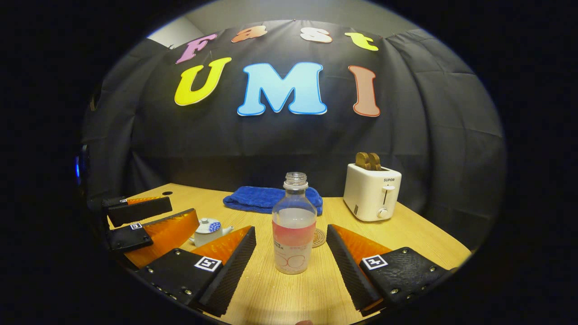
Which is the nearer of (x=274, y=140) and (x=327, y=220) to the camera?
(x=327, y=220)

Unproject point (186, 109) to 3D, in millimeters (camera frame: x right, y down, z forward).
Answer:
(-630, -391, 648)

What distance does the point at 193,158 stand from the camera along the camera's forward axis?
0.699 meters

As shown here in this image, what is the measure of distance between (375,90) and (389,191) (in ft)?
2.059

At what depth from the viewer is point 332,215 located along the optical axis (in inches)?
19.42

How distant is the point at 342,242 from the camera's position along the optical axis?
104mm

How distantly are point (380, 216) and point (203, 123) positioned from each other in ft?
3.116

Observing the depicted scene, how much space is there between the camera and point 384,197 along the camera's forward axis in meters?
0.392

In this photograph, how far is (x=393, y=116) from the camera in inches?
24.33

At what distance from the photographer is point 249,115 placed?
651 mm

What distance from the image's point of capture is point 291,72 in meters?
0.598

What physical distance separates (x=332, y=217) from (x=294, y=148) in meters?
0.387

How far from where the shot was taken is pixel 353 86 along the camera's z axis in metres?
0.600

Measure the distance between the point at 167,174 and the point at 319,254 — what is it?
1.016 metres

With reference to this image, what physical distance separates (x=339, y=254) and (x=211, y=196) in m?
0.714

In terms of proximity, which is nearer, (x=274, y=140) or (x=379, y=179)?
(x=379, y=179)

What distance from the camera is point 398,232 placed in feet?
1.070

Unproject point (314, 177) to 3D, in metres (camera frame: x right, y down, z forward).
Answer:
(0.119, 0.060, 0.693)

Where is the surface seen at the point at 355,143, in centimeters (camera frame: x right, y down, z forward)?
(32.2, -12.8, 65.6)

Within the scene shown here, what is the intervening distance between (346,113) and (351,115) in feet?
0.082

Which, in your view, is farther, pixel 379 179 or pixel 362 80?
pixel 362 80
